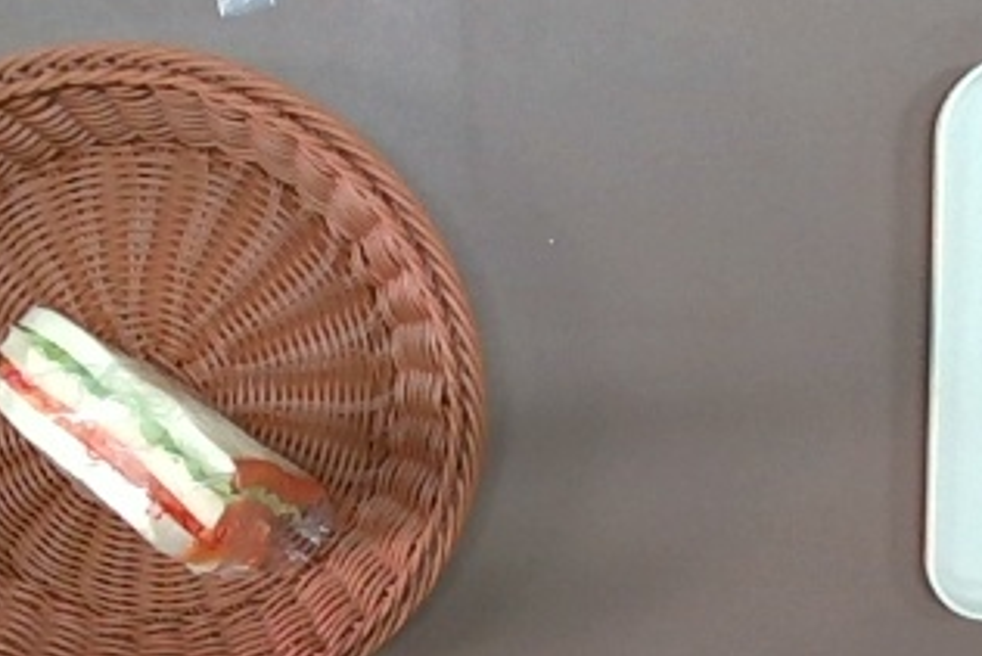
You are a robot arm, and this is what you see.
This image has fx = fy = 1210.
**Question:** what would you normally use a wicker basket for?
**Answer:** holding or carrying things

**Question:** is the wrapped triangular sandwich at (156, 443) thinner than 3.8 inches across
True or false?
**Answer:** True.

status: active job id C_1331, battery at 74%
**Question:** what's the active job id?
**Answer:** it's C_1331

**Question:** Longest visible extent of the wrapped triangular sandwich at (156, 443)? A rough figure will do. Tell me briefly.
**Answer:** Lengthwise, the wrapped triangular sandwich at (156, 443) comes in at around 6 inches.

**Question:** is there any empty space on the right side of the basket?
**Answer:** yes, there's plenty

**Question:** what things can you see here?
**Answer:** there's a wrapped sandwich in a round wicker basket, the edge of a pale tray, and a bit of something clear at the top, all on a grey-brown surface.

